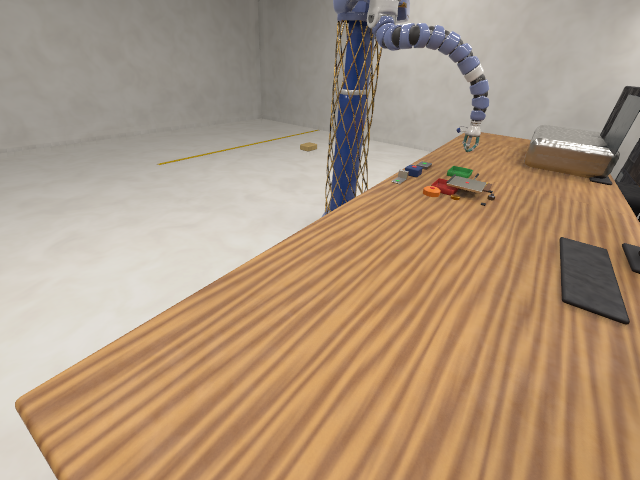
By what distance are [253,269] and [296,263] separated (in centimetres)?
14.3

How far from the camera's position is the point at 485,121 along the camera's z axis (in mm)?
5159

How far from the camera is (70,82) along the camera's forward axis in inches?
179.23

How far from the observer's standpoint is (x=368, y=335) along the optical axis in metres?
0.759

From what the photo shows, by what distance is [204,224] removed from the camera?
2799 mm

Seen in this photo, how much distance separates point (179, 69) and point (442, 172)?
5918 mm

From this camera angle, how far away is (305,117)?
7.178 meters

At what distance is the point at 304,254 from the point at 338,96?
1510 mm

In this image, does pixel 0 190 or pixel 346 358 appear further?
pixel 0 190

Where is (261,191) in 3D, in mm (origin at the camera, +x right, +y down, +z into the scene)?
(-700, -581, 3580)

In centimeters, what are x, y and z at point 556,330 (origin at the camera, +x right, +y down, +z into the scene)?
(64.4, 24.7, 81.5)

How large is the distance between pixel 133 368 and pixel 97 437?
0.137m

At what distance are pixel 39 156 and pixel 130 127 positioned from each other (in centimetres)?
160.5

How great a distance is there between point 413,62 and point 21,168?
20.163 feet

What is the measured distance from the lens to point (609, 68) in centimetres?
411.3

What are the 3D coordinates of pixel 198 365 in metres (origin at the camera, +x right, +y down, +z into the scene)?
(-0.267, 0.275, 0.656)

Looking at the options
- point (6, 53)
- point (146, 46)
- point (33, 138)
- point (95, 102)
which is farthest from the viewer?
point (146, 46)

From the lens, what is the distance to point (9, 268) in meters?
2.087

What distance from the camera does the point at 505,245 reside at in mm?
1206

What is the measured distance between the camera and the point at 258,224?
286.5cm

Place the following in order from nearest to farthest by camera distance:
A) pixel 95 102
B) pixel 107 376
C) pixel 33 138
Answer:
pixel 107 376 → pixel 33 138 → pixel 95 102

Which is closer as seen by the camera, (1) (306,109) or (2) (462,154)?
(2) (462,154)
